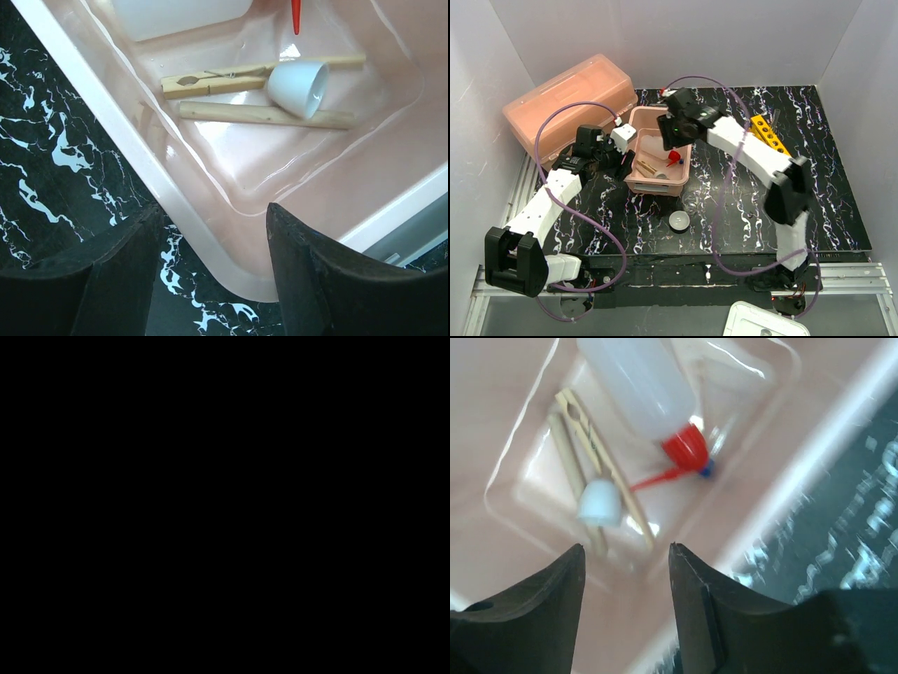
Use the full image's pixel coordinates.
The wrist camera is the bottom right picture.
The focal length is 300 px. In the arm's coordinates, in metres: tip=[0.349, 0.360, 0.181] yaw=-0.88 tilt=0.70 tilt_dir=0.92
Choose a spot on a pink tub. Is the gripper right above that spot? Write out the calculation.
Pink tub: at (452, 429)
Spot straight below the gripper: (651, 495)
Gap right in the image: about -0.130 m
Gap up in the image: about 0.061 m
Image right, in the arm's axes = (cos(yaw), sin(yaw)) = (cos(-0.88), sin(-0.88)) = (0.637, -0.771)
Image up, in the arm's axes = (-sin(yaw), cos(yaw)) = (0.771, 0.637)
Move = gap right * image right + gap up * image up = -0.130 * (0.637, -0.771) + 0.061 * (0.771, 0.637) = (-0.036, 0.139) m
Goal = tip + move = (0.349, 0.360) + (-0.036, 0.139) = (0.313, 0.499) m
Length of the move = sqrt((-0.036)^2 + 0.139^2) = 0.144 m
Lined up (within 0.02 m)? 0.144 >= 0.02, so no
